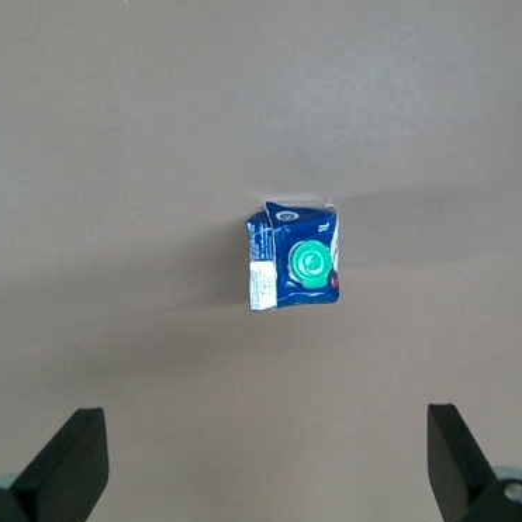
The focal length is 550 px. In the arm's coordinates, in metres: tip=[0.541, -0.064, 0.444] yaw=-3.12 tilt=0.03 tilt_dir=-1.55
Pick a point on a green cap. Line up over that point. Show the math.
Green cap: pixel (310, 262)
Going straight down, the gripper lands at: (285, 264)
Gap right in the image ≈ 0.019 m
Gap up in the image ≈ 0.002 m
Image right, in the arm's axes = (cos(yaw), sin(yaw)) = (cos(-3.12), sin(-3.12)) = (-1.000, -0.022)
Image up, in the arm's axes = (-sin(yaw), cos(yaw)) = (0.022, -1.000)
Move = gap right * image right + gap up * image up = 0.019 * (-1.000, -0.022) + 0.002 * (0.022, -1.000) = (-0.019, -0.002) m
New position = tip + move = (0.541, -0.064) + (-0.019, -0.002) = (0.522, -0.066) m
Length of the move = sqrt((-0.019)^2 + (-0.002)^2) = 0.019 m
Lined up before the move (within 0.02 m)? 0.019 < 0.02, so yes
